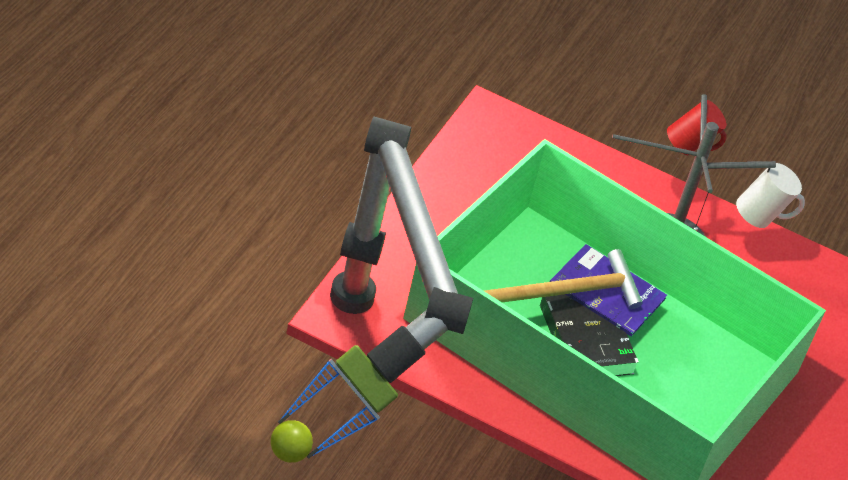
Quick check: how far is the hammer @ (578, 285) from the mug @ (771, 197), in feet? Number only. 1.3
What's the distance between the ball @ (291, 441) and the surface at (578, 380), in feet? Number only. 1.8
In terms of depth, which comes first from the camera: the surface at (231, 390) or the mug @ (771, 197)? mug @ (771, 197)
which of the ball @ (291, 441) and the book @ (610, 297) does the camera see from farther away book
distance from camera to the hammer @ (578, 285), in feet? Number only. 12.2
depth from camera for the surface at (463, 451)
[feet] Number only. 14.4
